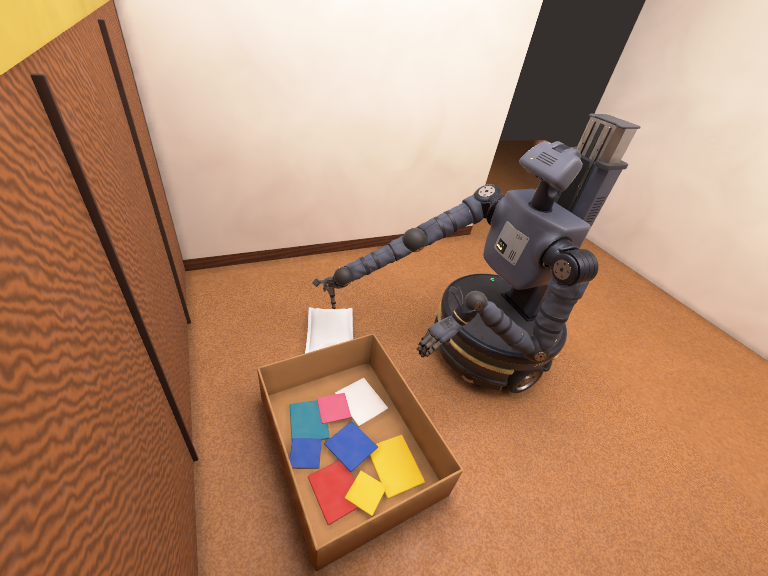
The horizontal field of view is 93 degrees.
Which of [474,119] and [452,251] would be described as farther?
[452,251]

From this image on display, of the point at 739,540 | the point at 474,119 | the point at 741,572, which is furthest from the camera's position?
the point at 474,119

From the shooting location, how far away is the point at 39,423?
37.2 centimetres

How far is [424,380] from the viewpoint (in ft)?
5.072

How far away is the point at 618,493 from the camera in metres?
1.274

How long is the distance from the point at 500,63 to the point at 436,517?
2058mm

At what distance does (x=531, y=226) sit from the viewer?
1214 millimetres

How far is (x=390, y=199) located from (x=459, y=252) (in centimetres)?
58.9

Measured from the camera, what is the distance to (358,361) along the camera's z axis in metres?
1.534

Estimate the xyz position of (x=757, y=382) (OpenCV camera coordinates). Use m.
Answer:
(1.826, 0.462, 1.788)

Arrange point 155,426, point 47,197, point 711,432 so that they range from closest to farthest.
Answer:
point 47,197, point 155,426, point 711,432

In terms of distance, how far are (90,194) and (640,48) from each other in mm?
2911

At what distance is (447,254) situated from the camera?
2341mm

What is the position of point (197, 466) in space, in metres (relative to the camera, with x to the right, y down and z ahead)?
(-0.596, 0.571, 1.170)

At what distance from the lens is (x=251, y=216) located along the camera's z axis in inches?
73.13

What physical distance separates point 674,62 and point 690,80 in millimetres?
150

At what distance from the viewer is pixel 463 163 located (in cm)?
218.0

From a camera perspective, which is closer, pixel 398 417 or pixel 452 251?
pixel 398 417

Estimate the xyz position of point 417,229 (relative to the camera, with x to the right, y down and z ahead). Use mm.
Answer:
(128, -224, 1401)

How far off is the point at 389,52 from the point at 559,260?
1214 mm

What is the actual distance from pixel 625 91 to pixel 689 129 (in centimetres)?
48.9

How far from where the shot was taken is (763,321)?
1908 mm

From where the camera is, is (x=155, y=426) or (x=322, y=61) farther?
(x=322, y=61)
